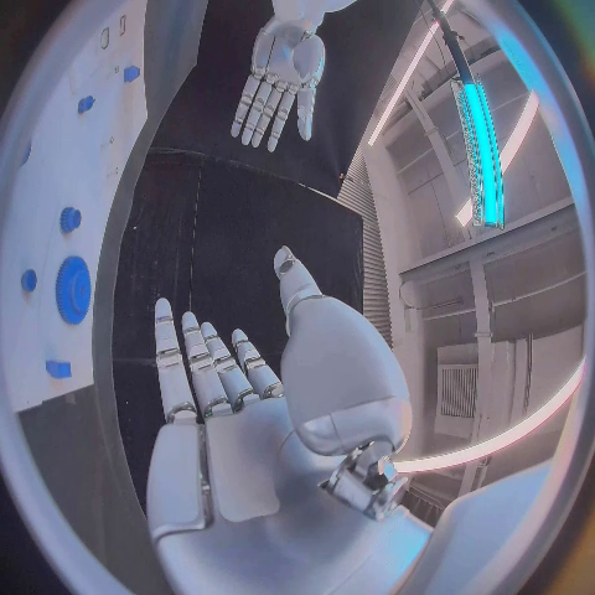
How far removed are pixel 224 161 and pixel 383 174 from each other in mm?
2088

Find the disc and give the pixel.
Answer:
(73, 289)

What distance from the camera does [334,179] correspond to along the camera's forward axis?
111.4cm

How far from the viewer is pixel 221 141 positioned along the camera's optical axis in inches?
26.37

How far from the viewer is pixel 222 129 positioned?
2.090 feet

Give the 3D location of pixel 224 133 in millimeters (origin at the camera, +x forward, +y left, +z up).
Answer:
(654, 338, 665)

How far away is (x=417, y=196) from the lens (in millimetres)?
2012

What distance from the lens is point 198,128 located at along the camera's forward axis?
583mm

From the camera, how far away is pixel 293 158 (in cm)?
91.3

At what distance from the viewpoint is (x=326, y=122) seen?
0.806 m

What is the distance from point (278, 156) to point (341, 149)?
19.15 inches

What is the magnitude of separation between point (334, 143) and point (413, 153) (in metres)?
2.052

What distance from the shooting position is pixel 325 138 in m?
0.888

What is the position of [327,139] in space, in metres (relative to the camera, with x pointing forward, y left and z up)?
(0.898, -0.236, 0.827)

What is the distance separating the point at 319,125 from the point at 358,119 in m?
0.304
